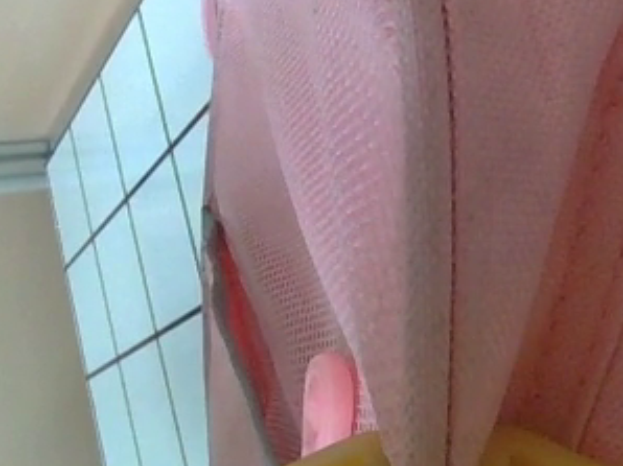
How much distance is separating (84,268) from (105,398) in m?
0.110

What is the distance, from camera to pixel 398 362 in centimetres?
7.7

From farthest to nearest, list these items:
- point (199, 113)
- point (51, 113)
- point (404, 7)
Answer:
1. point (51, 113)
2. point (199, 113)
3. point (404, 7)

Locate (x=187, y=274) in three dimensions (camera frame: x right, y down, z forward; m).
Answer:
(-0.075, 0.025, 0.528)

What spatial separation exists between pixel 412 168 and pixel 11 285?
0.793 metres

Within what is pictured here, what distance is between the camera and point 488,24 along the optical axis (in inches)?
3.11

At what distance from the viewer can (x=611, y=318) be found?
8.9cm

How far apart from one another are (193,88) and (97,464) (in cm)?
44.8

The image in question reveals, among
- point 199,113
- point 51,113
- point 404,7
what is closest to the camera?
point 404,7

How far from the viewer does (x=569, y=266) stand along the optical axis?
91 millimetres

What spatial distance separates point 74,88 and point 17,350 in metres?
0.259

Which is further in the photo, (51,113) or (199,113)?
(51,113)

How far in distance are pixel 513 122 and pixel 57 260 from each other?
794 millimetres

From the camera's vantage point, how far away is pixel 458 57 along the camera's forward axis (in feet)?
0.252

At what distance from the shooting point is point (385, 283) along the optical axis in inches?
3.07

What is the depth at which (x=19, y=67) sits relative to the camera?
0.678 metres

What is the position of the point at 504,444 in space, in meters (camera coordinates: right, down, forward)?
(0.020, 0.021, 0.084)

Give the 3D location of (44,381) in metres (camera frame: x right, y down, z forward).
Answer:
(-0.241, 0.134, 0.802)

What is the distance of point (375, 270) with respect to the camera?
3.11 inches

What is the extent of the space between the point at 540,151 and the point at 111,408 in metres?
0.673

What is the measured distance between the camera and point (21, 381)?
79.6cm

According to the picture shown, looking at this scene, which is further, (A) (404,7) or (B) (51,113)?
(B) (51,113)

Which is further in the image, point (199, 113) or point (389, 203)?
point (199, 113)
